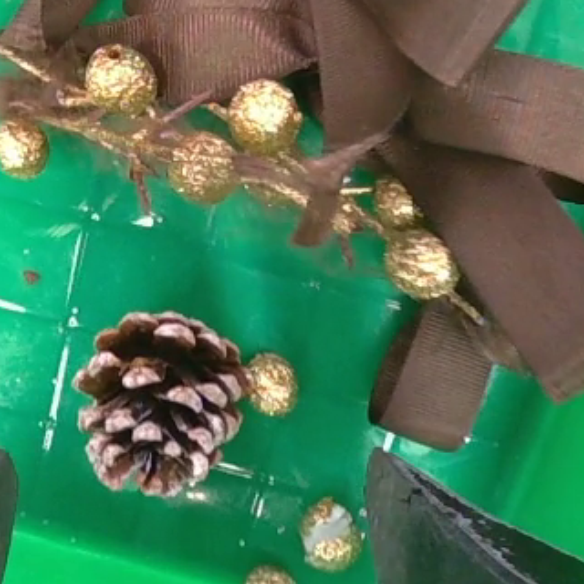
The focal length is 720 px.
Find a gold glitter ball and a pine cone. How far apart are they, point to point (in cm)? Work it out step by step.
Gold glitter ball: pixel (119, 73), depth ~ 13.2 cm
Pine cone: pixel (163, 378), depth ~ 14.2 cm
Gap across the image ~ 5.7 cm
Depth gap = 14.2 - 13.2 = 1.0 cm
Straight-line distance = sqrt(gap across the image**2 + depth gap**2) = sqrt(5.7**2 + 1.0**2) = 5.8 cm
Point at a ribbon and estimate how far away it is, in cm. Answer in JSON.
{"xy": [398, 17], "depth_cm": 11.5}
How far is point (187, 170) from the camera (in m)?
0.126
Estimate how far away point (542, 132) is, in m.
0.124
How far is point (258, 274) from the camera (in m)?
0.164
